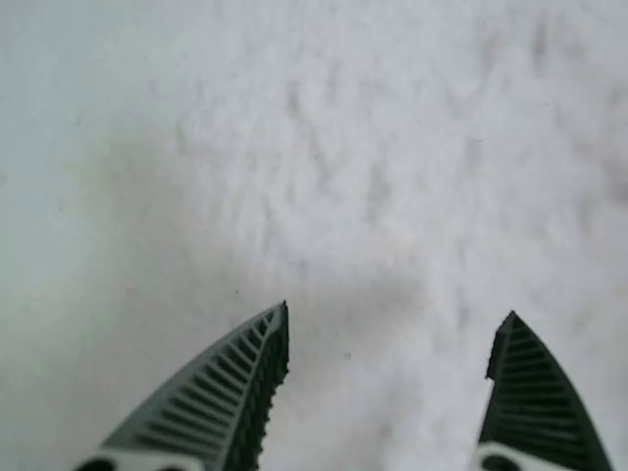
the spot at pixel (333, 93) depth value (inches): 7
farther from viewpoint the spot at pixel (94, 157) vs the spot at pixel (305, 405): spot at pixel (94, 157)
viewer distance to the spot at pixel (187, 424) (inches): 3
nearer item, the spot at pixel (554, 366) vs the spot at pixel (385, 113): spot at pixel (554, 366)
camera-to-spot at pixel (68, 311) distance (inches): 7
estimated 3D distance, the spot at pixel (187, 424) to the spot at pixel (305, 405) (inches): 3
